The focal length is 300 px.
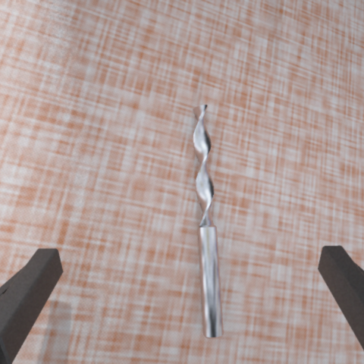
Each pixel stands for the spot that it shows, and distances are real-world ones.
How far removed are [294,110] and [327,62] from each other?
3.9cm

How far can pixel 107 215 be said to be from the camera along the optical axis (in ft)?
0.382

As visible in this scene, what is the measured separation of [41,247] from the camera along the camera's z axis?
10.9cm

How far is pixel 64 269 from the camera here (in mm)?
109

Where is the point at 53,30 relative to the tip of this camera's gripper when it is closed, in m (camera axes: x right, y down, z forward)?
(-0.055, -0.087, 0.027)

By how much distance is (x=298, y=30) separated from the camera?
0.158 metres

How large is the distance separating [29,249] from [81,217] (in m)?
0.020

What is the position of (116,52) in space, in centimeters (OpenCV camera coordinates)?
(-2.8, -5.6, 13.0)

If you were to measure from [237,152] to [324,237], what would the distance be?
0.190ft

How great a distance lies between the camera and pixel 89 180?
0.384 feet

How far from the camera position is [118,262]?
4.49 inches

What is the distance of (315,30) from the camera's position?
16.1cm

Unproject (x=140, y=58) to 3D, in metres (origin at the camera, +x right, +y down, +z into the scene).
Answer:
(-0.018, -0.054, 0.132)

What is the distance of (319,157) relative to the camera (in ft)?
0.479

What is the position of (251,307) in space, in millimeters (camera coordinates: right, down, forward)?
(29, 52, 123)

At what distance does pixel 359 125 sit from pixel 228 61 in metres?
0.079

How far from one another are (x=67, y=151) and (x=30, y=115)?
0.019m

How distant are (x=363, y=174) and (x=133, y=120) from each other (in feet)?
0.390

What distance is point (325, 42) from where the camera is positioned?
0.161m
